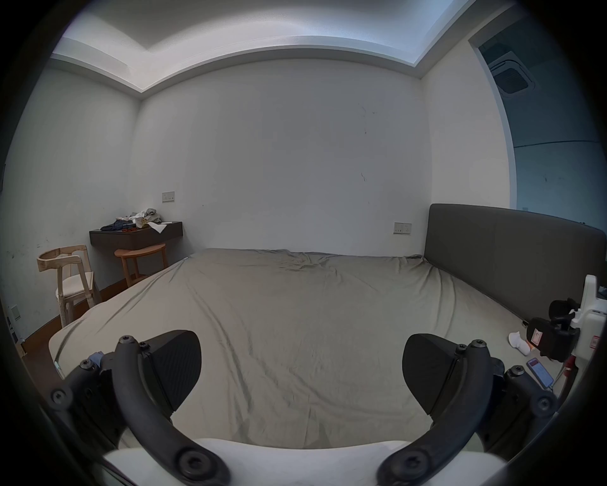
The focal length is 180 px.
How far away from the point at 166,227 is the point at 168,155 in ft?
2.58

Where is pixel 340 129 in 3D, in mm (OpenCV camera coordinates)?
(304, -943, 1271)

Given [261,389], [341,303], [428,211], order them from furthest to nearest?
1. [428,211]
2. [341,303]
3. [261,389]

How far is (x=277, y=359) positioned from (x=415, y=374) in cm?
45.8

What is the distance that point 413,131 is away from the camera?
1.22 m

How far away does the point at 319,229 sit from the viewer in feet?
4.76

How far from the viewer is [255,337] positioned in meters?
0.50

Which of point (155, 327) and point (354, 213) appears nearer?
point (155, 327)

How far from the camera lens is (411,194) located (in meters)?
1.35

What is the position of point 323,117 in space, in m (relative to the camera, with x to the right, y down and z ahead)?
(0.168, -1.050, 1.255)

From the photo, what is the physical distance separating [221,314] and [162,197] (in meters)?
1.57

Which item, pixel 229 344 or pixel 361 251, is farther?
pixel 361 251

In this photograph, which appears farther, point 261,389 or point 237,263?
point 237,263

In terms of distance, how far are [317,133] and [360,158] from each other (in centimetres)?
40.5

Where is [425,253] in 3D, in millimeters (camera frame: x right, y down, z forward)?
(1088, 85, 1381)

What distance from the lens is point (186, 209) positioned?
57.09 inches

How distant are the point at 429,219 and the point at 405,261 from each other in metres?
0.44

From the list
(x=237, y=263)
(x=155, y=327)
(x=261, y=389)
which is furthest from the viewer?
(x=237, y=263)

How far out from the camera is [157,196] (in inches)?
56.08

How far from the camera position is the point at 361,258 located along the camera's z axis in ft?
4.55

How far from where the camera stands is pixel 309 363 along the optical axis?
417 millimetres

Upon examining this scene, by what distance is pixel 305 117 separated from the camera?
49.64 inches

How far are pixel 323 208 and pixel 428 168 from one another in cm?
105.4
